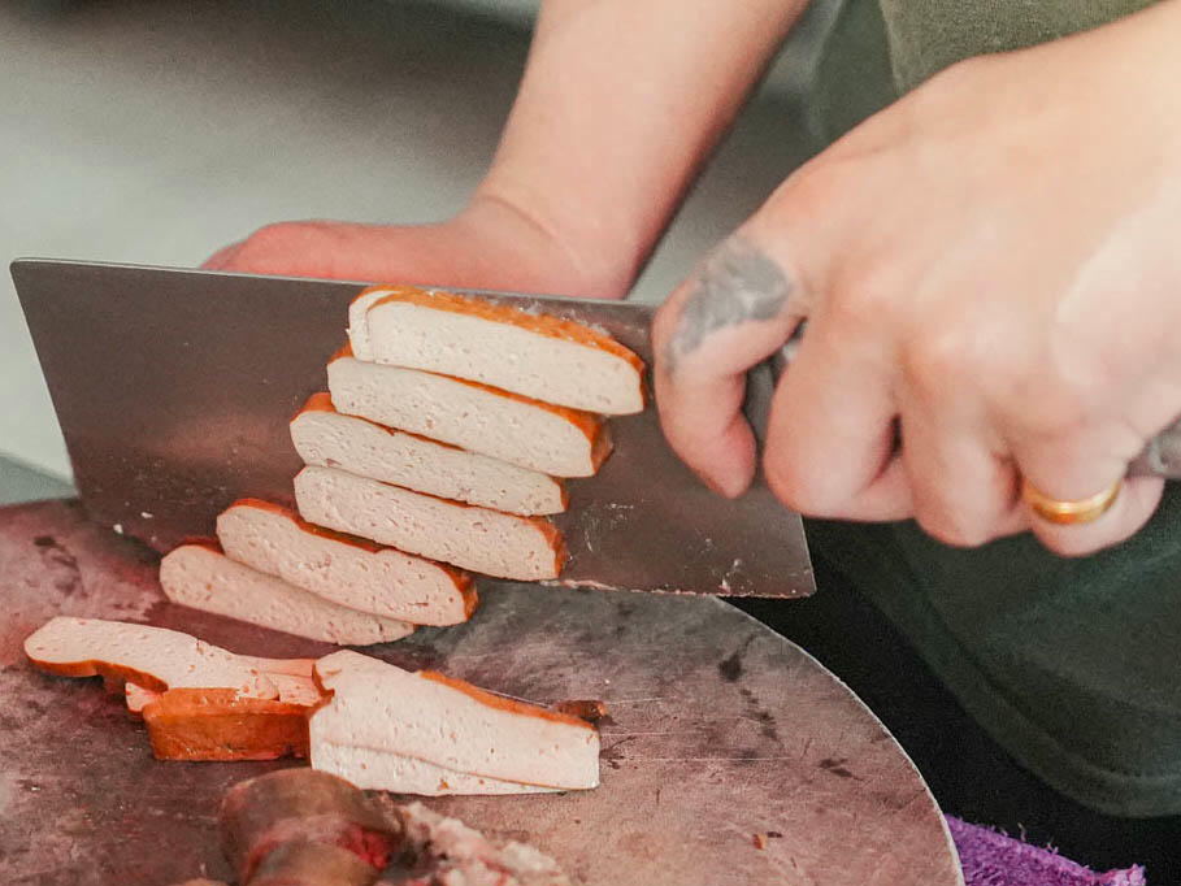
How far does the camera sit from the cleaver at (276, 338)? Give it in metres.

Roughly 0.697 m.

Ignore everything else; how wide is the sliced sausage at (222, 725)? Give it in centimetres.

Best guess: 1.7 cm.

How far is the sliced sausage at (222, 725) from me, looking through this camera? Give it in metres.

About 0.664 m from the camera.

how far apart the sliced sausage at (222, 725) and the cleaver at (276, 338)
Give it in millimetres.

Best guess: 104 mm.

